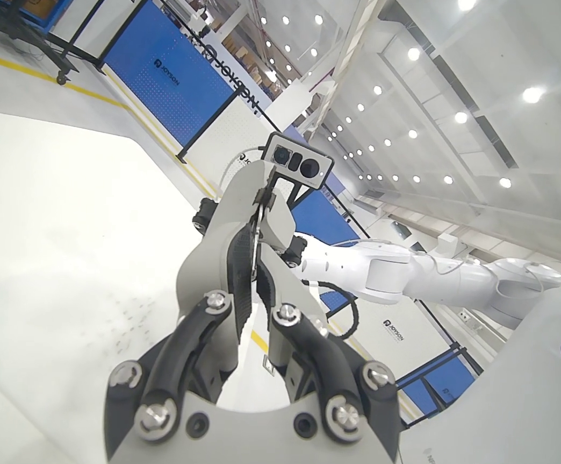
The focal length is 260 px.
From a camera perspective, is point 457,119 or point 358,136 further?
point 358,136

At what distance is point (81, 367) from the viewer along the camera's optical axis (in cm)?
23.6

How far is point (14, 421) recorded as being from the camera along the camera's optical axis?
0.544 feet

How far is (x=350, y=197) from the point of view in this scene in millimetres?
7866

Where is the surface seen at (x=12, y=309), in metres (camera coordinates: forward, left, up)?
(0.215, 0.264, -0.075)

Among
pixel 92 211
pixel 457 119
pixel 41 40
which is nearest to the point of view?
pixel 92 211

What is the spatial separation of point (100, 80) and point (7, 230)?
3430mm

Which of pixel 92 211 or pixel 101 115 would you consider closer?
pixel 92 211

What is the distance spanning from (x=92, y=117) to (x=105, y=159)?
2.132 m

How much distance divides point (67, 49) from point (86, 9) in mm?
471

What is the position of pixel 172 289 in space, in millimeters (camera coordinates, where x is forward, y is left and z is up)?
(440, 194, -103)

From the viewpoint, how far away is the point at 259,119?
123.30 inches

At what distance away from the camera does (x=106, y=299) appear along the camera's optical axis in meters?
0.314

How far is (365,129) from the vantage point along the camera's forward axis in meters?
7.903

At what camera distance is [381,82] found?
6.211m

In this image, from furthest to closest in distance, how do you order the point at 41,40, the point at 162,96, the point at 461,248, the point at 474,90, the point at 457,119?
the point at 461,248, the point at 457,119, the point at 474,90, the point at 162,96, the point at 41,40

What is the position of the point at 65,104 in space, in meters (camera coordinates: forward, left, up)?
(1.829, 1.665, 1.000)

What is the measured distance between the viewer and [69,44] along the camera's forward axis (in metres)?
2.231

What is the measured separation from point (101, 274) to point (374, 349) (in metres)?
4.138

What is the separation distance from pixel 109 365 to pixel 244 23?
29.986 feet

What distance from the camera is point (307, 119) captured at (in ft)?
25.184

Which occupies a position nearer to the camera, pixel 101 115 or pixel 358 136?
pixel 101 115

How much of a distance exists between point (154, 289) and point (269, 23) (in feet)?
29.079
